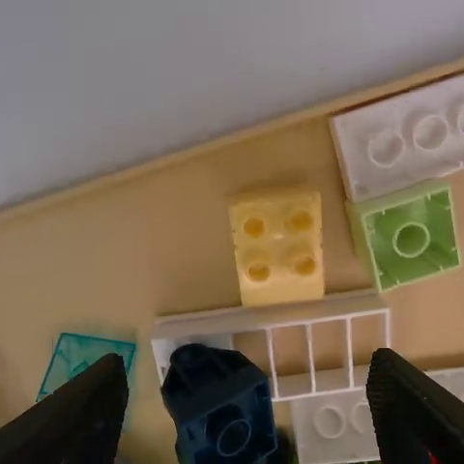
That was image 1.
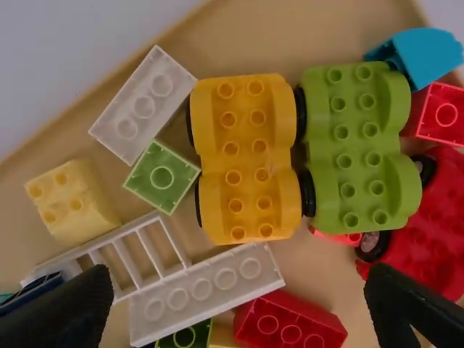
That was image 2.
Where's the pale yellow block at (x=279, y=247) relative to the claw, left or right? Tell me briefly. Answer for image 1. Right, as far as I can tell.
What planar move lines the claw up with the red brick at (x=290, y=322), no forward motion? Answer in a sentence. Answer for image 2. Go 32 millimetres to the right and 87 millimetres down.
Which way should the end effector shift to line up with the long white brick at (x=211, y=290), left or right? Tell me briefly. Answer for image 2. From what I can see, left.
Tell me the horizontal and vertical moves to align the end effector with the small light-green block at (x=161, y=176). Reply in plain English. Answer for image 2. 45 millimetres to the left and 1 millimetre up to line up with the small light-green block at (x=161, y=176).
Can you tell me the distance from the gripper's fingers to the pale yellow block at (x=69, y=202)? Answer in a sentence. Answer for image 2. I'd put it at 122 millimetres.
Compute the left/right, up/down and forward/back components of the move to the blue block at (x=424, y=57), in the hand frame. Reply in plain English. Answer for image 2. Estimate: 101 millimetres to the right, 64 millimetres up and 95 millimetres forward.
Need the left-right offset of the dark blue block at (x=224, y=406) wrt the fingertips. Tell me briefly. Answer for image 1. 8 millimetres to the left or so.
